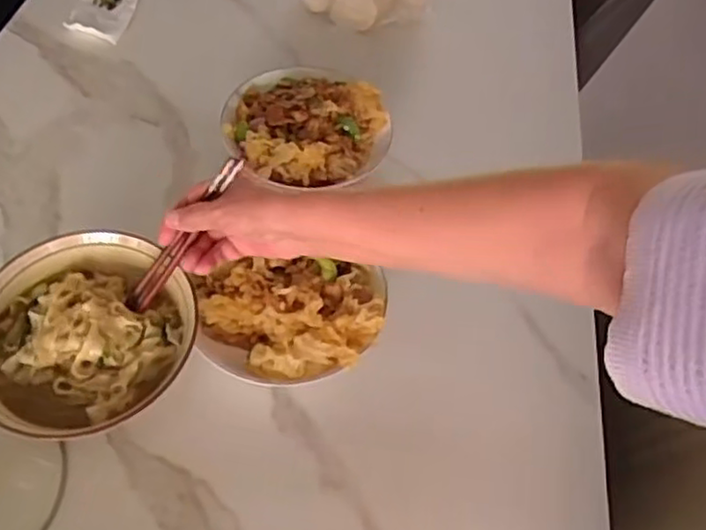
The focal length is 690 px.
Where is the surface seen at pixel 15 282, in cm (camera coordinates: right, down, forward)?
(-29.3, 1.5, 57.9)

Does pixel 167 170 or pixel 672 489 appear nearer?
pixel 672 489

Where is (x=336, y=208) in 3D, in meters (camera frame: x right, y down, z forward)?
(-0.013, -0.042, 0.505)

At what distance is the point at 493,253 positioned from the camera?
0.464 metres

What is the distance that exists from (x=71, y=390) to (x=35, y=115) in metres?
0.412

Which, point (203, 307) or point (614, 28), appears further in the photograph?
point (614, 28)

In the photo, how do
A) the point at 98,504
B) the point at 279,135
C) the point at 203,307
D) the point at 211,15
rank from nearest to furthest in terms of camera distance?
the point at 98,504 → the point at 203,307 → the point at 279,135 → the point at 211,15

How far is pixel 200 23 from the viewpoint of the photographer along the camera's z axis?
0.984 m

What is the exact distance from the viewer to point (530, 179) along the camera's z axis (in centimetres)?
45.3

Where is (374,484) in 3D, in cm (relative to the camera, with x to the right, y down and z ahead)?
(1.7, 18.8, 61.7)

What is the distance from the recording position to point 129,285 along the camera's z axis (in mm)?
642

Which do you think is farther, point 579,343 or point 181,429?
point 579,343

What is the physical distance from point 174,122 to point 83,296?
0.298m

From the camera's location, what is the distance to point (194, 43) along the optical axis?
0.983 metres

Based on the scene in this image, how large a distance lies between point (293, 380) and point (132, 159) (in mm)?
351

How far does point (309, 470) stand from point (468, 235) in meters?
0.272

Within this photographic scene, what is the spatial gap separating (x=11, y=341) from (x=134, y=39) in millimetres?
506

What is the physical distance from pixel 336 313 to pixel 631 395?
0.327m

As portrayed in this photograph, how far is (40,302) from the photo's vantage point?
0.598 meters

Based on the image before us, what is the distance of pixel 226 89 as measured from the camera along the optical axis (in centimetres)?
98.8

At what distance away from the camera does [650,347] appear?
0.350 meters

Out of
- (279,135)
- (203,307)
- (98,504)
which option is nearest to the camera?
(98,504)

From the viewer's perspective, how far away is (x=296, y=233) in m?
0.525
